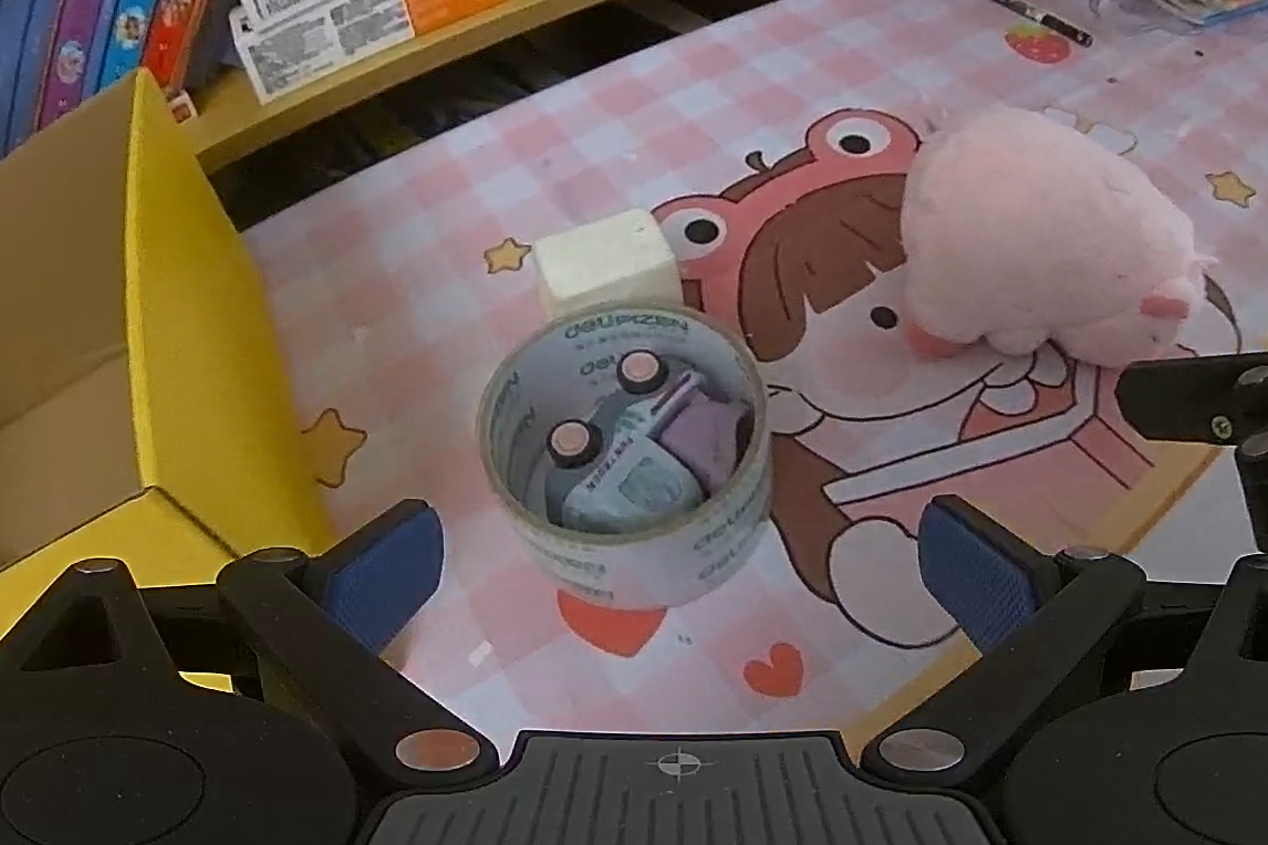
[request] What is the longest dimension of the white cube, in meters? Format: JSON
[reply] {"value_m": 0.043}
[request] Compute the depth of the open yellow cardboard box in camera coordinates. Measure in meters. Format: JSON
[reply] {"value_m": 0.176}
